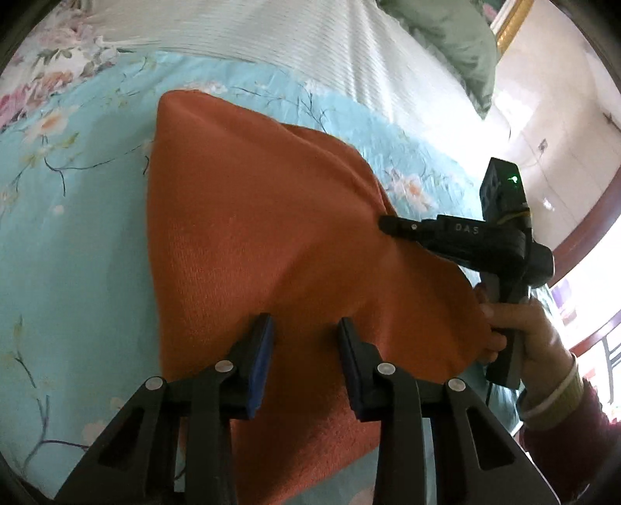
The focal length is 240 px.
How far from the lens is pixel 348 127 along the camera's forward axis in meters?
0.390

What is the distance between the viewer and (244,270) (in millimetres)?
121

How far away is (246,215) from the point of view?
0.467 feet

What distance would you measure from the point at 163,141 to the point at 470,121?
2.737 feet

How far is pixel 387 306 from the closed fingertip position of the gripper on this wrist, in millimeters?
62

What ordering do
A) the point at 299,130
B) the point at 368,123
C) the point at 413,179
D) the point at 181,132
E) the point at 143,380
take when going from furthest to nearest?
the point at 368,123 → the point at 413,179 → the point at 299,130 → the point at 181,132 → the point at 143,380

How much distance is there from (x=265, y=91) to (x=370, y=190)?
270 mm

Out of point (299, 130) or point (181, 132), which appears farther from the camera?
point (299, 130)

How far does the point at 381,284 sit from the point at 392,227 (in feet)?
0.219

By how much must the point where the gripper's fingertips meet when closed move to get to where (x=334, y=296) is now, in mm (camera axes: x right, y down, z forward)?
(18, -14, 10)

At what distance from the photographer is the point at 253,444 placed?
0.082m

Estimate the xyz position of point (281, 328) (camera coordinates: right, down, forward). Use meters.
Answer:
(-0.012, 0.034, 0.119)

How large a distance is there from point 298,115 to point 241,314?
339 millimetres

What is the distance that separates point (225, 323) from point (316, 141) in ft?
0.742

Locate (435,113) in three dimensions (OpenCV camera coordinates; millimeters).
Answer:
(368, -419, 509)

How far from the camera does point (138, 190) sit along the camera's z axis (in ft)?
0.501

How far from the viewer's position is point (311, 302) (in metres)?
0.132

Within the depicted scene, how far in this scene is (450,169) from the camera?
514mm

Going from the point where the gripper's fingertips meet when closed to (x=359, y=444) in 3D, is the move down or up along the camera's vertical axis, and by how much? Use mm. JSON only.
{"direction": "down", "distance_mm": 65}

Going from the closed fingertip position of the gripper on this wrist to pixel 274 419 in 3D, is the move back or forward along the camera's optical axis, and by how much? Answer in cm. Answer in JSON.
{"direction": "back", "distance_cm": 3.8}

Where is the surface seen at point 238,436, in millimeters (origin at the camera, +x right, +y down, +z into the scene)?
(-29, 76, 81)

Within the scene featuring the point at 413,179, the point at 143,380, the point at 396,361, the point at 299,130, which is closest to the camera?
the point at 143,380

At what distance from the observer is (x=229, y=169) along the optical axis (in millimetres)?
159

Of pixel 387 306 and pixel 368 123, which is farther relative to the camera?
pixel 368 123

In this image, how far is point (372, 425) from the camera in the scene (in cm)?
10.7

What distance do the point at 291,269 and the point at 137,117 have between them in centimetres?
26.7

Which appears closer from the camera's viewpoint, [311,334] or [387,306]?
[311,334]
